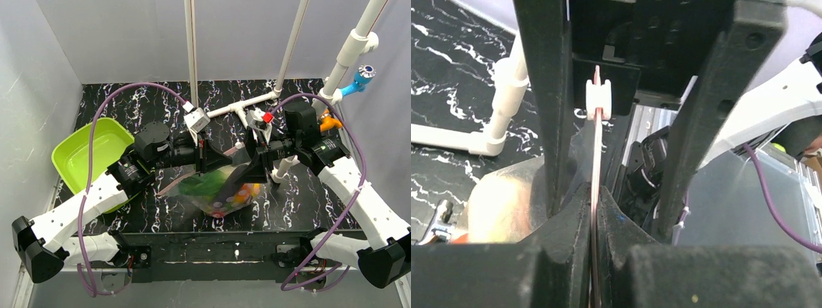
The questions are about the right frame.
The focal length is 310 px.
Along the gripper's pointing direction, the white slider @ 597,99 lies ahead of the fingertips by 32mm.
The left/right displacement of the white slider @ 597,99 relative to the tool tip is 2mm right.
